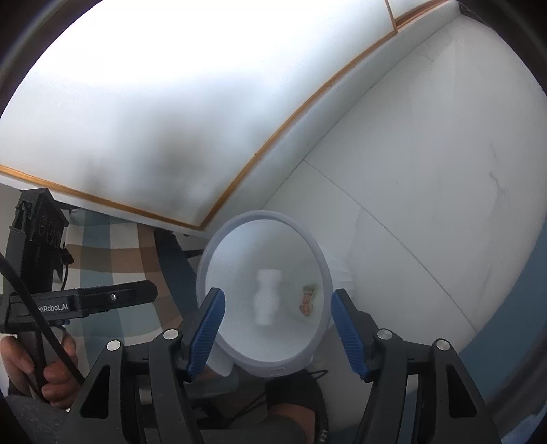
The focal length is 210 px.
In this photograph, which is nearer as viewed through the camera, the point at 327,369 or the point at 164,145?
the point at 164,145

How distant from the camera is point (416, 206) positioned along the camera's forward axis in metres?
0.332

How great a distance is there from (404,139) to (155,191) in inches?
19.96

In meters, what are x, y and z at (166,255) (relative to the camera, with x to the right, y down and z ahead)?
(-0.237, 0.039, 0.399)

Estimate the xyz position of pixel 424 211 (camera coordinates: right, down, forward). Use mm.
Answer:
(271, -47, 321)

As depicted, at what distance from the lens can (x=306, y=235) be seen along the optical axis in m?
0.203

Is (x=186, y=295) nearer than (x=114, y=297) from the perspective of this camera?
No

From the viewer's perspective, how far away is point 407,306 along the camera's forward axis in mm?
309

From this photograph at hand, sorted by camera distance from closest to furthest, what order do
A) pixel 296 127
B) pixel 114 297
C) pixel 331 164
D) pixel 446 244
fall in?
1. pixel 114 297
2. pixel 446 244
3. pixel 296 127
4. pixel 331 164

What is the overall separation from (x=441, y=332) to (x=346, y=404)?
235mm

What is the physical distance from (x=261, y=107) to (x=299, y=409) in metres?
0.567

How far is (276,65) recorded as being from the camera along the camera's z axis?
270 mm

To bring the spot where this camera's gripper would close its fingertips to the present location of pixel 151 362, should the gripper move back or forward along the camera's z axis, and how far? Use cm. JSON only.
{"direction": "back", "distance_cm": 7.8}

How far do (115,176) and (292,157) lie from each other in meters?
0.367

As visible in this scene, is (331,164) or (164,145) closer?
(164,145)

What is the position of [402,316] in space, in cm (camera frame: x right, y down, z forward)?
(22.1, 14.2, 31.0)

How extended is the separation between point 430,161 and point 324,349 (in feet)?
1.445

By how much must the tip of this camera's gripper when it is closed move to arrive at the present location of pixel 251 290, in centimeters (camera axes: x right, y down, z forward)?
(-4.9, 5.6, 22.5)

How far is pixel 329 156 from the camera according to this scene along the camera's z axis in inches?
17.68

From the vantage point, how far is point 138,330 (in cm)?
22.2

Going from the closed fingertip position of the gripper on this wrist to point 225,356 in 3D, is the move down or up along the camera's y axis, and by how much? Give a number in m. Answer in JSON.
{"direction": "down", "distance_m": 0.127}

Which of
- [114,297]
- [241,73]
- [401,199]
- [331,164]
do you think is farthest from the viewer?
[331,164]

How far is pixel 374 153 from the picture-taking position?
1.287ft

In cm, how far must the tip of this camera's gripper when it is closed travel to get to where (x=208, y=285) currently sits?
18.3

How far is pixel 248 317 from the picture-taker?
32.7cm

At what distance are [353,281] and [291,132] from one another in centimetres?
32.1

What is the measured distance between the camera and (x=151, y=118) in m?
0.230
